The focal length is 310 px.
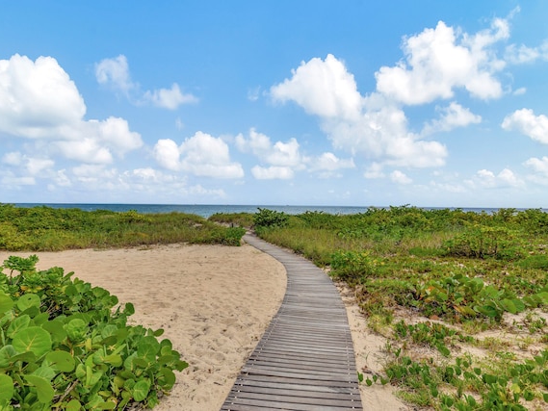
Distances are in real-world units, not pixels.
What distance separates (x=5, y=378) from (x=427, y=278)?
8543 millimetres

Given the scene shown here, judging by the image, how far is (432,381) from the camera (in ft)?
12.2

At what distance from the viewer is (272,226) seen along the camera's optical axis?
21.5 m

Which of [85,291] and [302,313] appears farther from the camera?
[302,313]

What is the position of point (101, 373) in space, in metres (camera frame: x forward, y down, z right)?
(2.26, 1.27, -1.29)

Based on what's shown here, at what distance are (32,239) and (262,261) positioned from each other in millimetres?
12138

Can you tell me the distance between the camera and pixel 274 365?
414 centimetres

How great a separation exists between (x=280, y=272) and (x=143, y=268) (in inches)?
194

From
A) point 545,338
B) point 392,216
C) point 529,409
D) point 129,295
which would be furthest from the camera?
point 392,216

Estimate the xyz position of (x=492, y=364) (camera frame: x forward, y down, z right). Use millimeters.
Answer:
(4164, 2128, 2917)

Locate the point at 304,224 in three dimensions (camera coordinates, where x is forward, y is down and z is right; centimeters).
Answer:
(2119, 136, 212)

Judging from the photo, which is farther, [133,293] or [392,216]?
[392,216]

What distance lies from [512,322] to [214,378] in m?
5.32

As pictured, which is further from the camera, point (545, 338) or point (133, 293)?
point (133, 293)

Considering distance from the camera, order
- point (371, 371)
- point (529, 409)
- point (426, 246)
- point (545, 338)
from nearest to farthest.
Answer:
point (529, 409)
point (371, 371)
point (545, 338)
point (426, 246)

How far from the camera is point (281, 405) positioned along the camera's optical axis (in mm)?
3352

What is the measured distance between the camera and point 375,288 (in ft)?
24.2

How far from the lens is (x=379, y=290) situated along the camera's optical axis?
7.29 m

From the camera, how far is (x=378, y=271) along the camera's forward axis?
28.6ft

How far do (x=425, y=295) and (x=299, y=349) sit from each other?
3.42m

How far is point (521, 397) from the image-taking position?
11.1 ft

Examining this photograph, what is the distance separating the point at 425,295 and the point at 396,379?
124 inches

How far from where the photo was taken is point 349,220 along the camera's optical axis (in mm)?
20281
